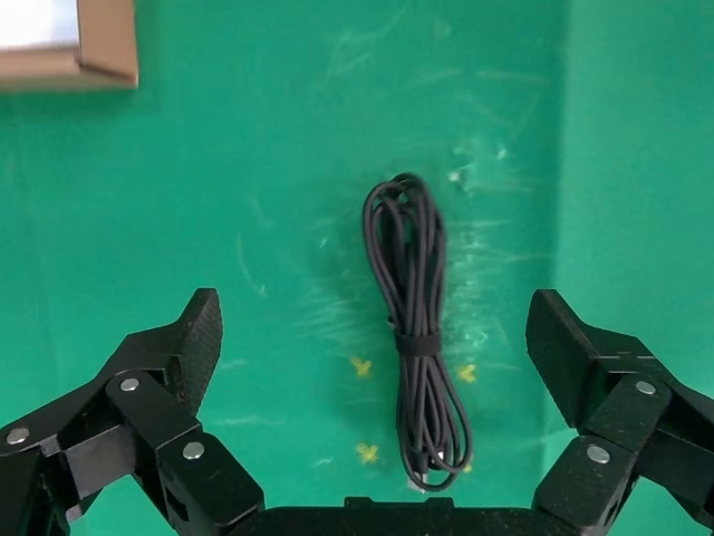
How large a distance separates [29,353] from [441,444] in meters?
0.29

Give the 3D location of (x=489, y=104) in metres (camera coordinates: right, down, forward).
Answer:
(0.072, -0.089, 0.265)

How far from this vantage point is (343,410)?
1.027ft

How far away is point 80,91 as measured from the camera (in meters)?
0.30

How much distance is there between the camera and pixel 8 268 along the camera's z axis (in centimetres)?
32.9

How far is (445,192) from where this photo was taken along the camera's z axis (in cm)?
27.7

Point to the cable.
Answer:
[416,323]

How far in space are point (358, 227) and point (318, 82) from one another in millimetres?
85

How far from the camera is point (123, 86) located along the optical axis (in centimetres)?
29.1

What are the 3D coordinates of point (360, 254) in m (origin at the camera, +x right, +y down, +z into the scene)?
(0.002, -0.008, 0.291)

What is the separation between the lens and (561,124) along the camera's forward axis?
0.26 metres

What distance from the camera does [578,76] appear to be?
0.26 m

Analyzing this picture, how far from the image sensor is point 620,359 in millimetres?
117

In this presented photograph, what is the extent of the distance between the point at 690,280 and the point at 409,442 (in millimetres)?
183

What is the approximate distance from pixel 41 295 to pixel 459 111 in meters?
0.30
